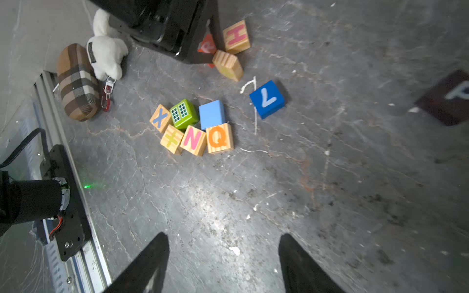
Which side would I find the plaid case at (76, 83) on relative to my fingers, left or right?
left
how far to strafe and how far to raise or lower to aim at the white plush
20.0 centimeters left and 9.6 centimeters up
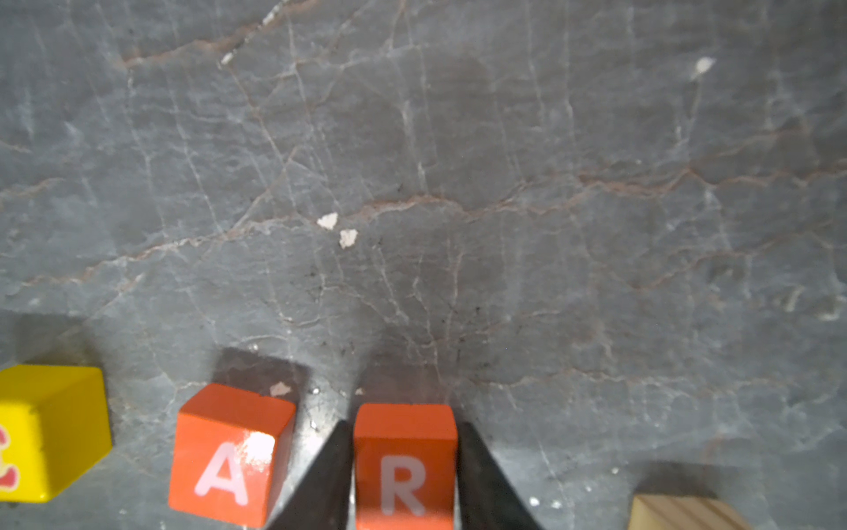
Which side would I find the block at (230, 452) on relative to my fingers, left or right?
left
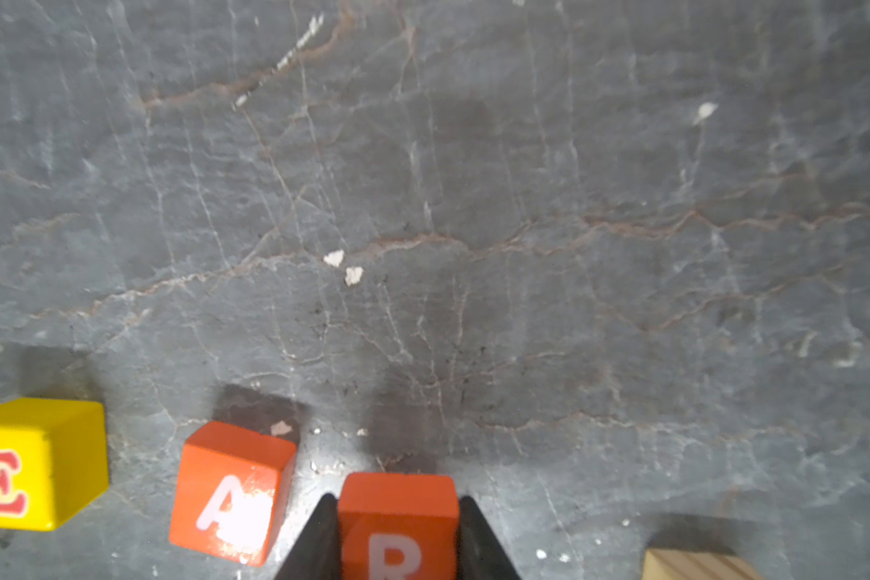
Which side would I find the block at (229, 493) on relative to my fingers, left or right?
left
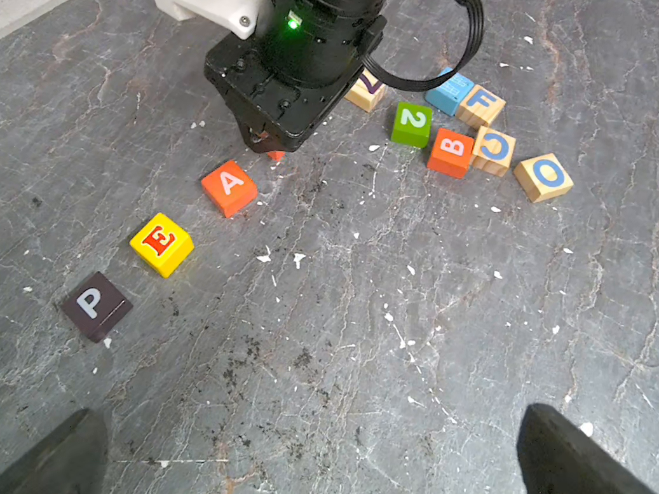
Which side would I find the block on relative to my fingers, left or right?
left
